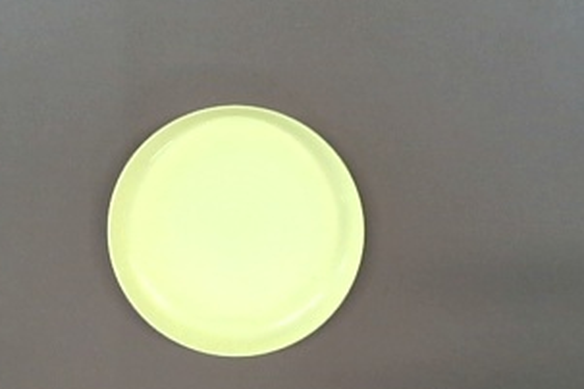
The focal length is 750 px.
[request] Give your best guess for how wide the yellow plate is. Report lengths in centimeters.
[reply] 18.6 cm
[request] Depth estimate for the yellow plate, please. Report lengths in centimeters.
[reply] 55.0 cm
